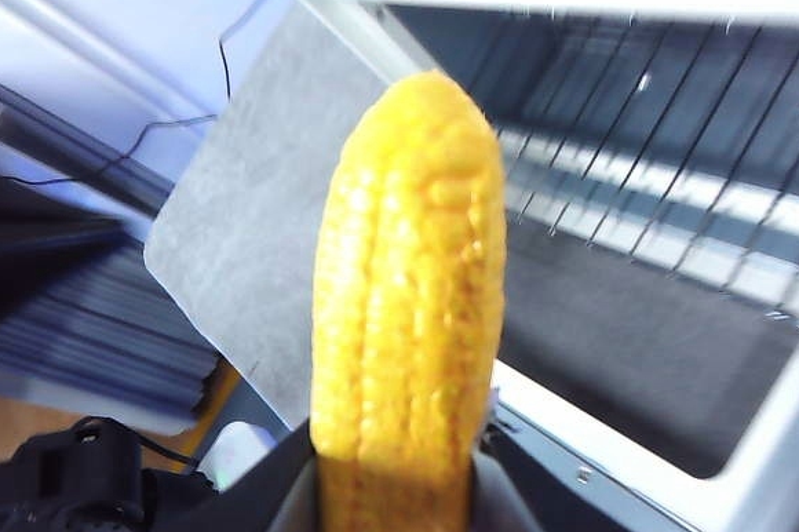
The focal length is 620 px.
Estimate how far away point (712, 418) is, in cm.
32.6
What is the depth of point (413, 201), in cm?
9.8
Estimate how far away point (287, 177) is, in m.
0.65
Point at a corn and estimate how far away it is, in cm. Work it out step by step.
Position in the image: (411, 243)
Edges: (312, 355), (491, 362)
Size in pixels = √((491 - 312)² + (362 - 355)²) = 179 px
Actual size ≈ 3.1 cm
Depth = focal length · actual size / size in pixels = 620 · 3.1 / 179 = 10.7 cm
